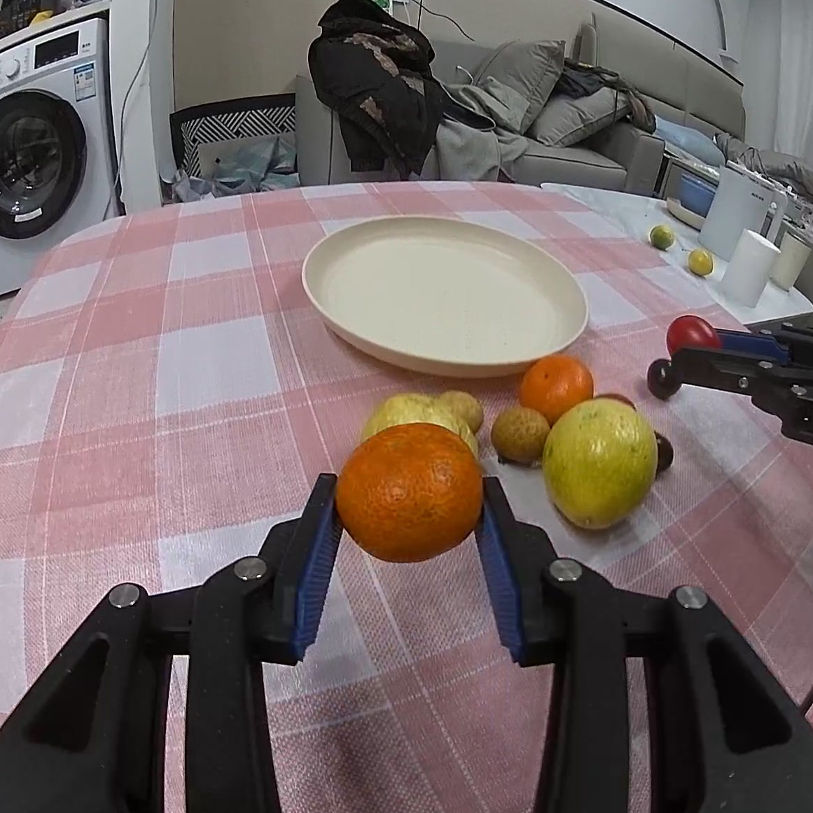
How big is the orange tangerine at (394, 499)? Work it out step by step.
Actual size ≈ 3.6 cm
Opposite edges: (342, 524), (478, 462)
Size in the image = sqrt((478 - 342)^2 + (524 - 462)^2) = 149 px
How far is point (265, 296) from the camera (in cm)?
29.0
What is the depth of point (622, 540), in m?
0.172
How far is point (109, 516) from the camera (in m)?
0.153
